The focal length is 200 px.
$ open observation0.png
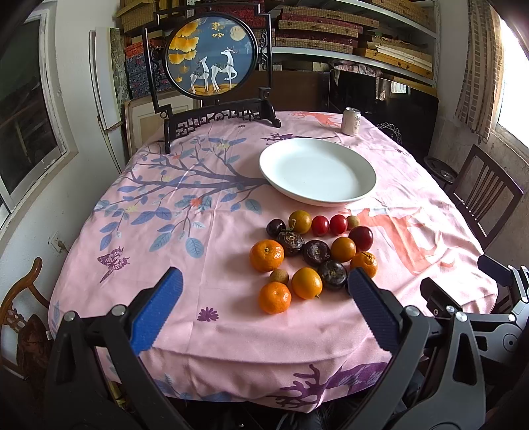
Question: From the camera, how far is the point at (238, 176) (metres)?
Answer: around 0.431 m

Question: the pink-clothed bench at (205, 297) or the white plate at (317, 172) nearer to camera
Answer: the pink-clothed bench

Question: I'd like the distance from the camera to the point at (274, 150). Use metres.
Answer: around 0.464 m

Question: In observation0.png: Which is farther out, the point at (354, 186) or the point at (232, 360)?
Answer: the point at (354, 186)

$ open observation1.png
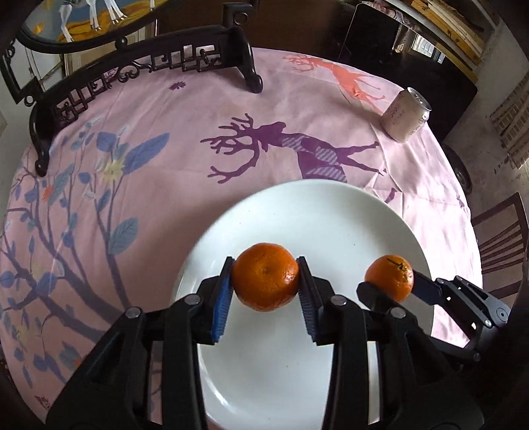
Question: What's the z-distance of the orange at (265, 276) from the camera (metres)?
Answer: around 0.096 m

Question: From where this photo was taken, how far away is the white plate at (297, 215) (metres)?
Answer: around 0.176 m

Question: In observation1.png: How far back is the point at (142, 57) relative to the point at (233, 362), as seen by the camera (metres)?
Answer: around 0.061 m

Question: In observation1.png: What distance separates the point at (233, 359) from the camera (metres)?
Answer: around 0.130 m

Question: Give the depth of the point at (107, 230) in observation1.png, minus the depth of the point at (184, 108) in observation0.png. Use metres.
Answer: -1.043 m

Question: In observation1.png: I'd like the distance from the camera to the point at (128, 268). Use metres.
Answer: around 0.149 m

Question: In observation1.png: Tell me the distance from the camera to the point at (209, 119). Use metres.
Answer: around 0.229 m

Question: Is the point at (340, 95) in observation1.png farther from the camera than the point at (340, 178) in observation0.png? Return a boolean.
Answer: false

